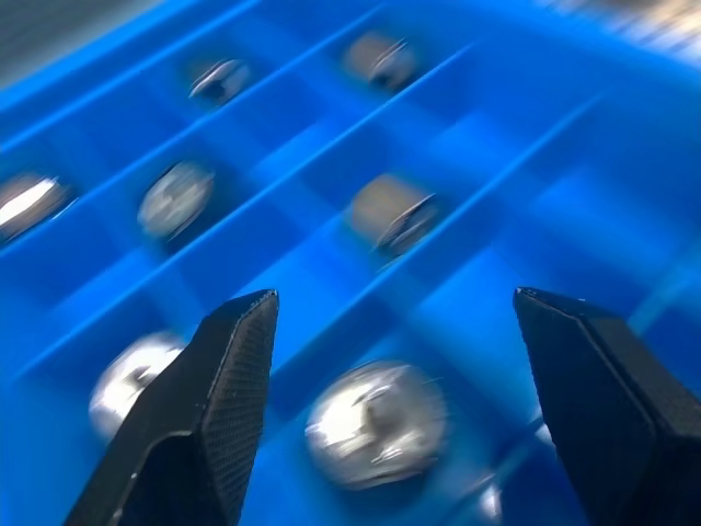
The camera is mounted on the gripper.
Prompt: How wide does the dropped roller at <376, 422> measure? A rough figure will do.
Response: Approximately 4 cm.

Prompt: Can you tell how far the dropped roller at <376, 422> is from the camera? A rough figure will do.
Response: Approximately 12 cm.

